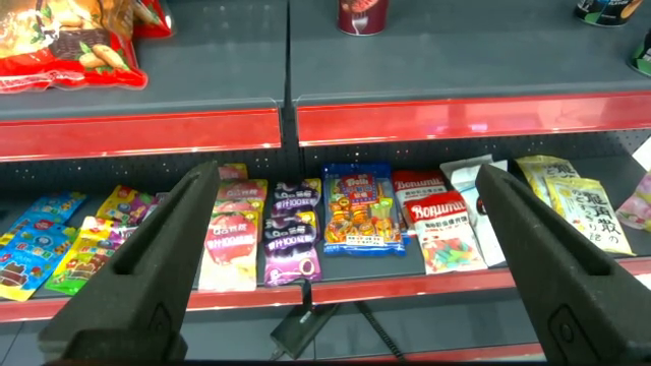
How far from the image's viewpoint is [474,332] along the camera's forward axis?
2.925 ft

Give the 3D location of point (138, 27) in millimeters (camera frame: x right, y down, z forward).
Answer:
(-237, -208, 414)

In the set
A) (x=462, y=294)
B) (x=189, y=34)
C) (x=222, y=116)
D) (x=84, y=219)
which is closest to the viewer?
(x=222, y=116)

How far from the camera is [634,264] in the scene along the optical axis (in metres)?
0.638

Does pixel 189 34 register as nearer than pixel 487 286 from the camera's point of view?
Yes

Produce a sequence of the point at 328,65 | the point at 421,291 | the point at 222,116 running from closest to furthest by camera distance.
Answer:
the point at 222,116, the point at 328,65, the point at 421,291

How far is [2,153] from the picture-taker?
32.7 cm

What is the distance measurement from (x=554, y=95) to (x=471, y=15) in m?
0.194

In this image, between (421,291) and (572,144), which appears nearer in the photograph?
(421,291)

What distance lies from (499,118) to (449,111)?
0.053 m

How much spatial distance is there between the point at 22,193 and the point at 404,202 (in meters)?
0.910

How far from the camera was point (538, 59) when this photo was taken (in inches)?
14.25

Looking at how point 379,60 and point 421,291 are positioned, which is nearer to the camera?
point 379,60

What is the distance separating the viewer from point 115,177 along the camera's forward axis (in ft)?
2.607

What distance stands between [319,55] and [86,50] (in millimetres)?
238

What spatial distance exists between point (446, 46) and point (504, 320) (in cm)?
81.6

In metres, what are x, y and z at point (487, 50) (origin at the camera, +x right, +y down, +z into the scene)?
(0.187, -0.163, 0.378)

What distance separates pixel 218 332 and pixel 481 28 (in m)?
0.935

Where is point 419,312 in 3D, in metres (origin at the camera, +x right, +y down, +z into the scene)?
(0.264, 0.341, 0.928)

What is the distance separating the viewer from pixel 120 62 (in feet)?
1.099

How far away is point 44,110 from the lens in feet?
1.037

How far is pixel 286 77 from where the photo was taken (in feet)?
1.161

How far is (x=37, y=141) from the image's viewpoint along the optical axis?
1.064ft
